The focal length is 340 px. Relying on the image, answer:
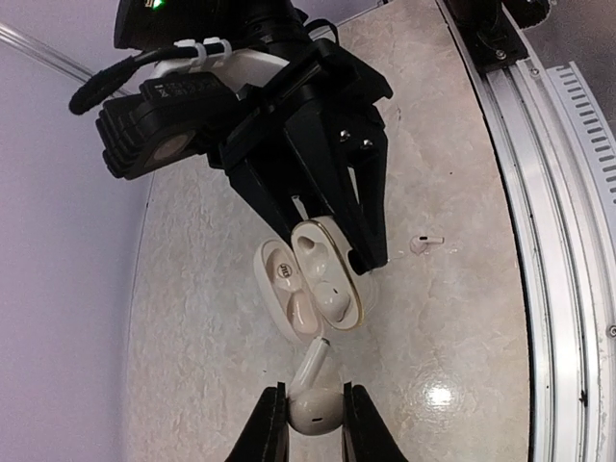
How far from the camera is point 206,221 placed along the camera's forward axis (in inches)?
22.11

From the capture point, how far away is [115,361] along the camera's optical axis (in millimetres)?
623

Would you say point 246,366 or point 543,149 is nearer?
point 543,149

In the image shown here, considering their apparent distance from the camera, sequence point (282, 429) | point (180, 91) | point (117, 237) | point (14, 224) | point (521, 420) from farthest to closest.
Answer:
1. point (117, 237)
2. point (14, 224)
3. point (521, 420)
4. point (180, 91)
5. point (282, 429)

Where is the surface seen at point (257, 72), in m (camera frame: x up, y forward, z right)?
(0.076, 0.149, -0.024)

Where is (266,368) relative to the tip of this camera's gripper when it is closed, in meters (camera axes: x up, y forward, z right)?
(-0.118, 0.302, -0.054)

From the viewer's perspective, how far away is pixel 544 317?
236mm

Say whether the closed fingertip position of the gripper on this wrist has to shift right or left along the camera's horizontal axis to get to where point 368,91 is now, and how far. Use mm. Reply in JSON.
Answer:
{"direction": "right", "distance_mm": 29}

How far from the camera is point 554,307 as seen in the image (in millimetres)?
233

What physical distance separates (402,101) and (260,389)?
401 millimetres

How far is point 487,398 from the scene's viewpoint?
0.24 metres

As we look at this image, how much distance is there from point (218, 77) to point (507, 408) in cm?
31.8

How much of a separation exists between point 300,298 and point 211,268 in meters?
0.40

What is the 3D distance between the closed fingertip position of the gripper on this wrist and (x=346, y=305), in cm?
5.5

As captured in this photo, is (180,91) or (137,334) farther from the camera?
(137,334)

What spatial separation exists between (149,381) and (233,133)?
21.81 inches

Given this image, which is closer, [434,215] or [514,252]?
[514,252]

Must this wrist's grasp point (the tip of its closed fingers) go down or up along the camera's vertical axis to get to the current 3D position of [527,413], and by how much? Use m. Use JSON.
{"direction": "down", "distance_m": 0.103}

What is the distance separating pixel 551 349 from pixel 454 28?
405 mm

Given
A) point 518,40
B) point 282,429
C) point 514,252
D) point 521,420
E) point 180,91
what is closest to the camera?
point 282,429

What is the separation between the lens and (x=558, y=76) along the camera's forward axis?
27.3cm

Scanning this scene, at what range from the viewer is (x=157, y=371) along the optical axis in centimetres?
53.5

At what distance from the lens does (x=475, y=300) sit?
0.28 metres

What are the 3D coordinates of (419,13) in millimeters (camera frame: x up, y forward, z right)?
(326, 420, 165)

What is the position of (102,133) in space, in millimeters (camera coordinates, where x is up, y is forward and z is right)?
(35, 103, -74)

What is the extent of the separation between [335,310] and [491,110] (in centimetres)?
30.6

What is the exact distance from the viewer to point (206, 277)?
20.43 inches
